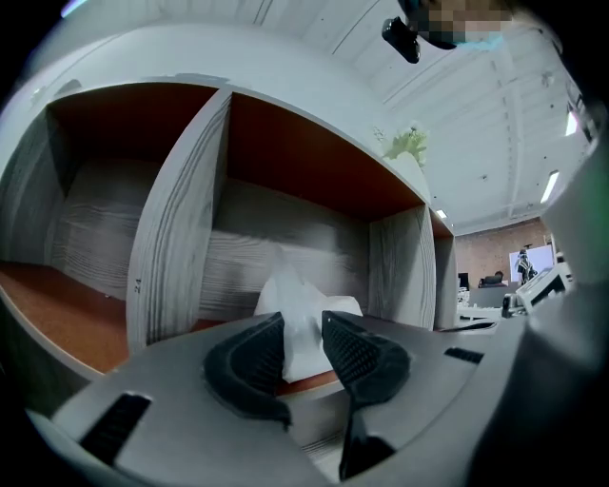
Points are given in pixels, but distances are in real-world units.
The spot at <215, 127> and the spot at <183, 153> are 4.3 cm apart.
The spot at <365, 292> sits 27.4 cm from the camera.
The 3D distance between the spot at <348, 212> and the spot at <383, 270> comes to 13.2 cm.
